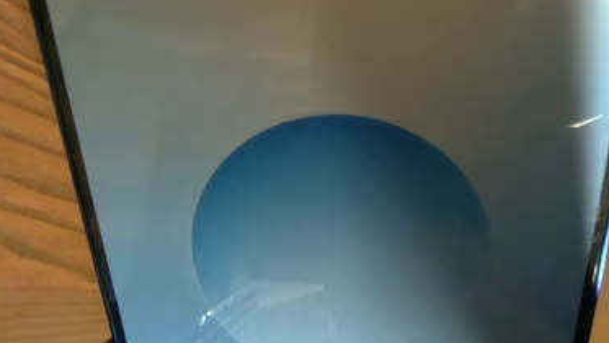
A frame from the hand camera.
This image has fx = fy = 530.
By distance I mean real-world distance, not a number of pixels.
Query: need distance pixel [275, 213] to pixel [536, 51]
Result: 0.040 meters
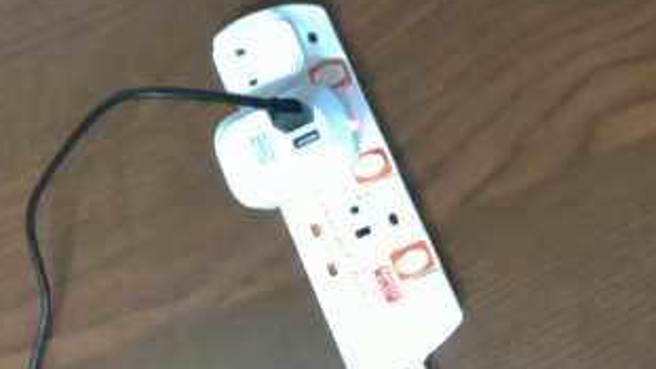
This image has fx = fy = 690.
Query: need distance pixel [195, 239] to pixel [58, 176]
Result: 0.095 meters
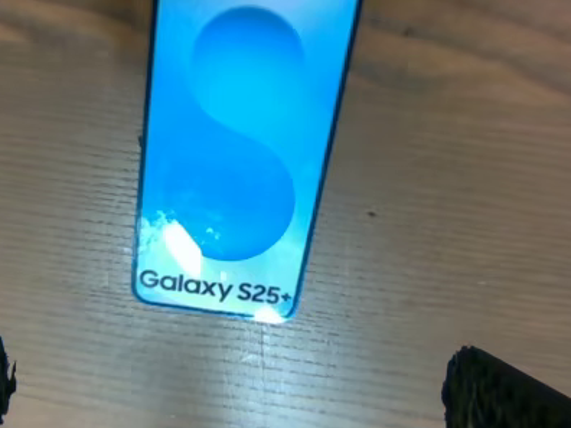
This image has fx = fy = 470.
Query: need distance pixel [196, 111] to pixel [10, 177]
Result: 0.087 meters
